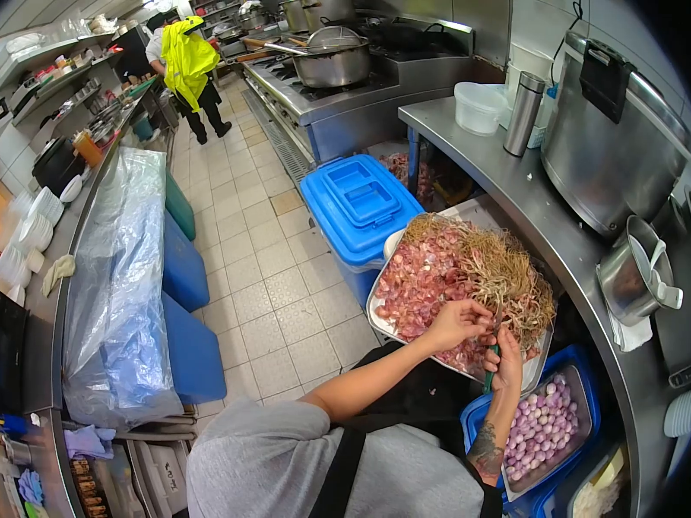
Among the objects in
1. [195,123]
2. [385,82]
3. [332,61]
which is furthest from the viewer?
[195,123]

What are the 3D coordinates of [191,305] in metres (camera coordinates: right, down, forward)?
(-0.775, 0.231, 1.174)

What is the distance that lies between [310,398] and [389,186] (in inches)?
27.59

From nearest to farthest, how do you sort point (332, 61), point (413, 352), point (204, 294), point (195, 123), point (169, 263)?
point (413, 352)
point (332, 61)
point (169, 263)
point (204, 294)
point (195, 123)

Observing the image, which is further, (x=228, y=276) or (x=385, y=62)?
(x=228, y=276)

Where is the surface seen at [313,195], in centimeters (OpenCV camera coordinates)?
(-11.3, -23.0, 93.3)

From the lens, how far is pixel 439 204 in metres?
1.500

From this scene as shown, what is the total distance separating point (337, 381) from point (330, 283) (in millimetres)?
984

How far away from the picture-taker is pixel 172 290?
1016mm

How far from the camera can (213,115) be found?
2.349 metres

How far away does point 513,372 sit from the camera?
0.367 meters

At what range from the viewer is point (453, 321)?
41.4cm

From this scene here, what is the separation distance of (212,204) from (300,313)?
3.859 feet

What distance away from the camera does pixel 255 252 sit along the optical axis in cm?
155.1

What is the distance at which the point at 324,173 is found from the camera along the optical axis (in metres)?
0.943

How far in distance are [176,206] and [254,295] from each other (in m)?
0.762

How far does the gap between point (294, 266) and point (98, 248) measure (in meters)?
1.028

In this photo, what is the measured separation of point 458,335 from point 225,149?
8.697 ft

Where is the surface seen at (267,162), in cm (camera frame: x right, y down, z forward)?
(-63.8, -82.0, 206.0)

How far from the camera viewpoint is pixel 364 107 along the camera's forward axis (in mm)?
921

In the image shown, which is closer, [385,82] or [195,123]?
[385,82]

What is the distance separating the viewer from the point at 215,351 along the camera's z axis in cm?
116.8

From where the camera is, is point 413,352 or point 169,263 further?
point 169,263
